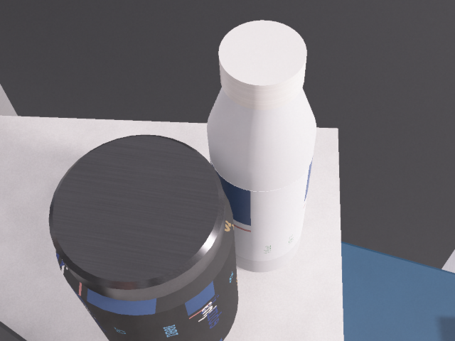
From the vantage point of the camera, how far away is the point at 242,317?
29.9 centimetres

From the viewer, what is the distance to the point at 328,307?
0.300m

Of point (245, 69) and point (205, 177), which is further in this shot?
point (205, 177)

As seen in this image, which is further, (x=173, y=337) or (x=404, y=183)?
(x=404, y=183)

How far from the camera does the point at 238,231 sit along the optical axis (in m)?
0.277

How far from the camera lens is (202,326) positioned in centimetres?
24.8

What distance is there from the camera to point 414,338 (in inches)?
11.47

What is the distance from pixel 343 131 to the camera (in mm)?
744

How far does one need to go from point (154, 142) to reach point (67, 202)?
0.040 metres

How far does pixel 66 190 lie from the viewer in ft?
0.723

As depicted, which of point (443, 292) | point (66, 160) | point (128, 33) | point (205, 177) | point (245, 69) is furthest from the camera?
point (128, 33)

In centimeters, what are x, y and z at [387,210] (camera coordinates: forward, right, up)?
(86.2, 23.1, -5.8)

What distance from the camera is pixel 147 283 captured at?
0.201 m

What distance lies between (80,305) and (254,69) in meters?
0.170

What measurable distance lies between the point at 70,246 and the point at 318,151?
0.183m

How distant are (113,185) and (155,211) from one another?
2.0 cm

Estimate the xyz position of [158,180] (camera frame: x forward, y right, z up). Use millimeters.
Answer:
(221, -25, -4)

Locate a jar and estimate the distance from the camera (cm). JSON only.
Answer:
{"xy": [148, 241], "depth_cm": 20.8}
